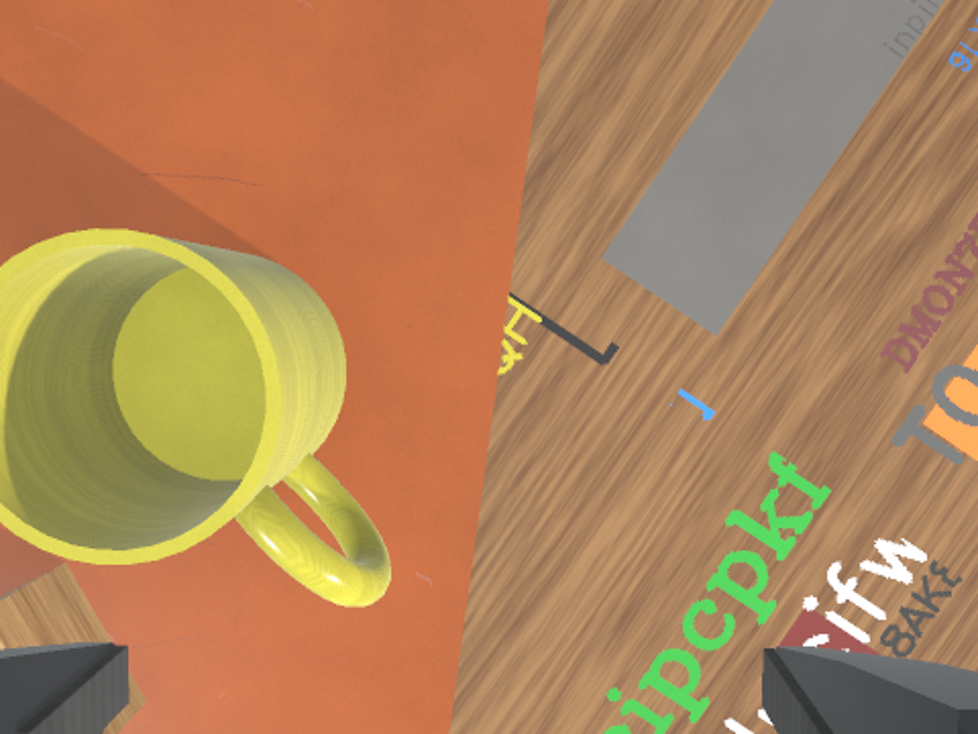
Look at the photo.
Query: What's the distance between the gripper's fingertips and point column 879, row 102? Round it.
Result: About 22 centimetres.
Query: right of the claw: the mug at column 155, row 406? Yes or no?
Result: no
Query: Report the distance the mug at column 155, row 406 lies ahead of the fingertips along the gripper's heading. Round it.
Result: Something like 15 centimetres.
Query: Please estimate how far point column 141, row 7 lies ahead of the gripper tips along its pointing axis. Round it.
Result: Something like 15 centimetres.
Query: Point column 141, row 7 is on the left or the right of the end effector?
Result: Left, I think.
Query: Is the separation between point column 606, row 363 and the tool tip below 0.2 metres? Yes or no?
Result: yes
